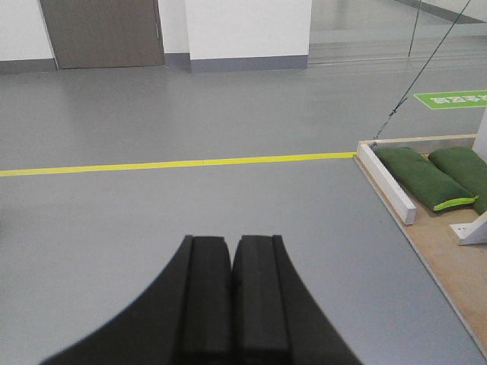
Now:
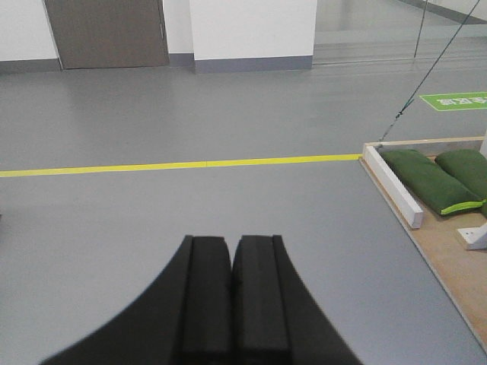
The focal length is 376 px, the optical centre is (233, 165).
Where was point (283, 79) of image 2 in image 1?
[278, 78]
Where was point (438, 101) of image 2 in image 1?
[432, 99]
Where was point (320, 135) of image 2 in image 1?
[315, 134]
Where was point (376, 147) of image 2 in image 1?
[370, 145]
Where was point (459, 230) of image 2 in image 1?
[451, 226]
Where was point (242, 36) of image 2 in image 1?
[237, 36]
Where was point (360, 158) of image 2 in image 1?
[354, 156]
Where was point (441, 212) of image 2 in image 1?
[434, 208]
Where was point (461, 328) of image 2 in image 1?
[453, 322]
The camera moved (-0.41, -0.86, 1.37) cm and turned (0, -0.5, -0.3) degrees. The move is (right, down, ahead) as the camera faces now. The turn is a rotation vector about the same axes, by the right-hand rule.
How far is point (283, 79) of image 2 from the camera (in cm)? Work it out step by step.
Same point in image 1: (278, 78)
Lens distortion: small
With the camera's turn undone = (278, 78) rotated by (0, 0.5, 0.3) degrees = (282, 78)
Parallax in x = 282 - 283 = -1 px, too small to triangulate
Depth by eye: about 288.8 cm
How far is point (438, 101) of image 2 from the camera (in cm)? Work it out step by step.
Same point in image 1: (432, 99)
Lens distortion: small
With the camera's turn undone = (432, 99) rotated by (0, 0.5, 0.3) degrees = (437, 100)
Parallax in x = 437 - 438 = -1 px, too small to triangulate
Depth by eye: about 244.9 cm
